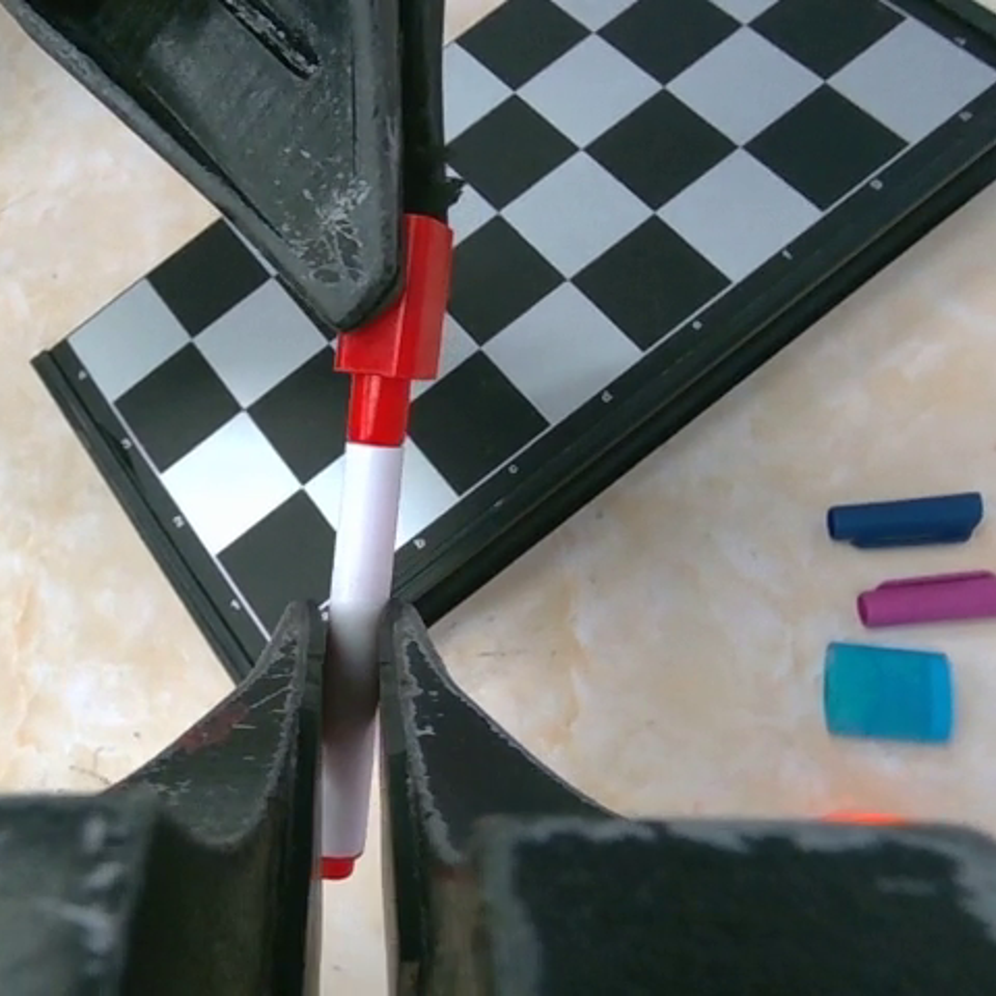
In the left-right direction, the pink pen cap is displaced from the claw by 16.7 cm to the right.
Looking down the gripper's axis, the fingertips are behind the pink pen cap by 6.6 cm.
